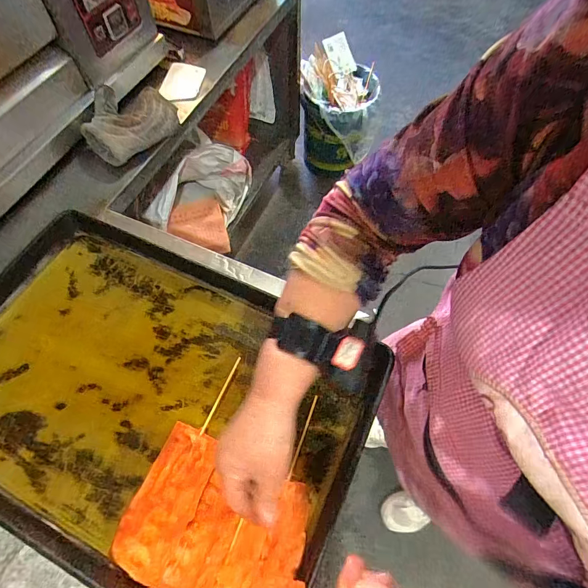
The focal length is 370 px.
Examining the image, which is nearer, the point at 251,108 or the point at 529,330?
the point at 529,330

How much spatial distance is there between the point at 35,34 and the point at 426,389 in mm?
876

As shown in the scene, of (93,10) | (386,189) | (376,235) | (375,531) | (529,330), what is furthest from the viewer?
(375,531)

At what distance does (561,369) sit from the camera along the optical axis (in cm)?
21.3

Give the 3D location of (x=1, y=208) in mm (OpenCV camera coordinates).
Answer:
(-576, -168, 735)

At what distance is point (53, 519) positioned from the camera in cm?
47.1

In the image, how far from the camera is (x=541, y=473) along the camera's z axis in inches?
8.85

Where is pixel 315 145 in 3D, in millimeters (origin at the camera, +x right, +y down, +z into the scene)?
(92, -622, 1565)

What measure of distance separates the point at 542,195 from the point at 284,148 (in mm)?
1515

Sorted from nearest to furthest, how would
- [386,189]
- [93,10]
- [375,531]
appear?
[386,189] < [93,10] < [375,531]

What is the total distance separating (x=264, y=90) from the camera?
1.483 m

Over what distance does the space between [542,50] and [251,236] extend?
55.26 inches

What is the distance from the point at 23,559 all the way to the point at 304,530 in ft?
1.131

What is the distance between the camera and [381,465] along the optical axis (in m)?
1.155

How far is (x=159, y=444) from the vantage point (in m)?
0.511

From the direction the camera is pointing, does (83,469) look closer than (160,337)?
Yes

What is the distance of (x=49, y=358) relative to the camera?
1.849 ft

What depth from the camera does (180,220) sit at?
4.089 feet

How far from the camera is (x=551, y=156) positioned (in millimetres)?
207

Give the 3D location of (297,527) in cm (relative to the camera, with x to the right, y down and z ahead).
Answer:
(0.4, 28.6, 45.6)

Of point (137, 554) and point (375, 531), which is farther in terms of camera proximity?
point (375, 531)

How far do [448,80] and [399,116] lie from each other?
0.592 metres

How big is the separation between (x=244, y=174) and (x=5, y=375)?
0.980 m
